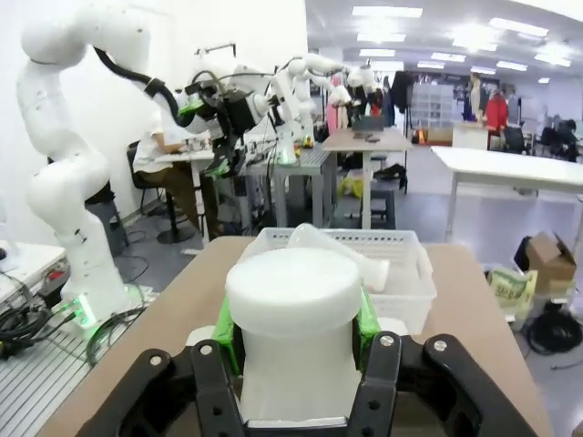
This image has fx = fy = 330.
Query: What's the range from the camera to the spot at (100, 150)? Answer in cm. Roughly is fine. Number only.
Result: 298
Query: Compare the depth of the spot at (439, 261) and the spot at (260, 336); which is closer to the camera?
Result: spot at (260, 336)
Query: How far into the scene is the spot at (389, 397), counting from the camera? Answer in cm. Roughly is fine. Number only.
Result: 8
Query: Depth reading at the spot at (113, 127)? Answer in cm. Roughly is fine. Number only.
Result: 311
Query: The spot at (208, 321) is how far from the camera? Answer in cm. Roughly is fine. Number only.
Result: 49
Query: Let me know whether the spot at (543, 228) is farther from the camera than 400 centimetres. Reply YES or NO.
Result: NO
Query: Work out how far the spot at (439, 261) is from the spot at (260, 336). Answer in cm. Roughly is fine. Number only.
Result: 60
